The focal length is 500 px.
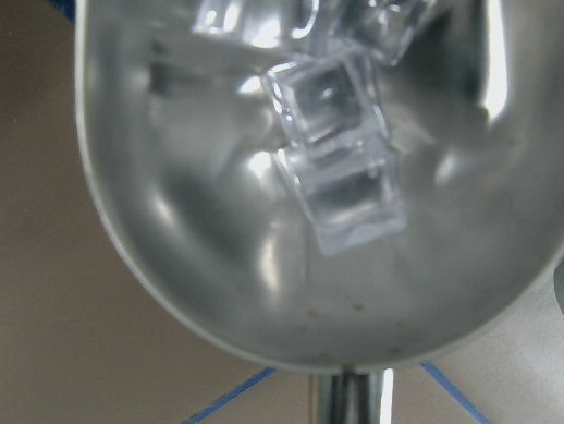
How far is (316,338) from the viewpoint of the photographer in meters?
0.117

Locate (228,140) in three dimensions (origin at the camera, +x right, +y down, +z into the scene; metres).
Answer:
(-0.015, -0.020, 0.142)

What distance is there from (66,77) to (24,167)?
5.9 centimetres

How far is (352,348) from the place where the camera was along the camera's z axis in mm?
114

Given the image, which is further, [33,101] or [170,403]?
[170,403]

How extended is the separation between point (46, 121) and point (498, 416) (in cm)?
54.1

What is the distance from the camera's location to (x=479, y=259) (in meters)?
0.134

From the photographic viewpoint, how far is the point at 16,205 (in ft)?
0.965

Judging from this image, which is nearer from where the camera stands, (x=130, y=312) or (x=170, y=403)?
(x=130, y=312)

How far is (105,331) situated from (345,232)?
11.02 inches

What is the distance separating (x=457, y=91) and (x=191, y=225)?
84 mm

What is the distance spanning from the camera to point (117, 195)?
13.5 centimetres

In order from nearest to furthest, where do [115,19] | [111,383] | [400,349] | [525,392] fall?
[400,349], [115,19], [111,383], [525,392]

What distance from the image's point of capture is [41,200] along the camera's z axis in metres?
0.295

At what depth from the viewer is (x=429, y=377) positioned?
48.1 centimetres

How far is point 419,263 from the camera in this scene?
0.433 ft

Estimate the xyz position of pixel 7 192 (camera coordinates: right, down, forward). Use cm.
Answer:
(-15.5, -1.1, 28.8)

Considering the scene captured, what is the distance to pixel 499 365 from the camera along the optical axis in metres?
0.497

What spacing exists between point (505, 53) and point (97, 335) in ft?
1.059

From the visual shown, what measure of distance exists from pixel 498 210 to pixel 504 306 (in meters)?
0.028

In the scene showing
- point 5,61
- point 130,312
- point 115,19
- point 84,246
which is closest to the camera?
point 115,19

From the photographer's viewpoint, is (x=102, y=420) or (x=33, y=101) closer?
(x=33, y=101)

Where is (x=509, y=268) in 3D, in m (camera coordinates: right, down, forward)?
(0.061, 0.015, 0.132)
